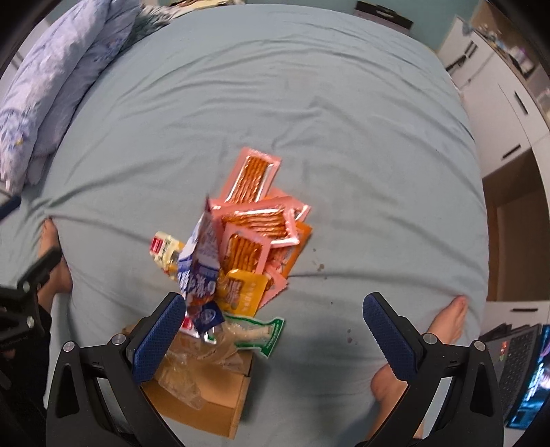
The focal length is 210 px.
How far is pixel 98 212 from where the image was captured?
344 mm

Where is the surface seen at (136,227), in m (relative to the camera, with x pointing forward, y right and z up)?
(0.335, -0.255, 0.009)

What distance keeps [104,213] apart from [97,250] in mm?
80

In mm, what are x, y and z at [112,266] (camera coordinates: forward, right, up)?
(326, -320, -67)

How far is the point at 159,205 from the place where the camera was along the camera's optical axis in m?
0.338

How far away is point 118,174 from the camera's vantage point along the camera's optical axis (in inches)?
13.71

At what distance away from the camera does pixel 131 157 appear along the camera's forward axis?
351 millimetres

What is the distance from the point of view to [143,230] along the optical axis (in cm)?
33.3

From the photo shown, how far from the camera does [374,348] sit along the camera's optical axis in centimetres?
29.0

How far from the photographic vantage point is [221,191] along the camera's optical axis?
339mm

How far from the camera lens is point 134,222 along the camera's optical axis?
33.7 centimetres

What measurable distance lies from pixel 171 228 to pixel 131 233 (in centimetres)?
9.4

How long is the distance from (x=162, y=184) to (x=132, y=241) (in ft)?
0.394

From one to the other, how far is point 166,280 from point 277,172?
0.851 feet

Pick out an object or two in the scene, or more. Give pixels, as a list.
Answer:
- brown cardboard box [210,399]
- yellow packet [241,291]
- laptop [519,364]
- green-edged packet [261,332]
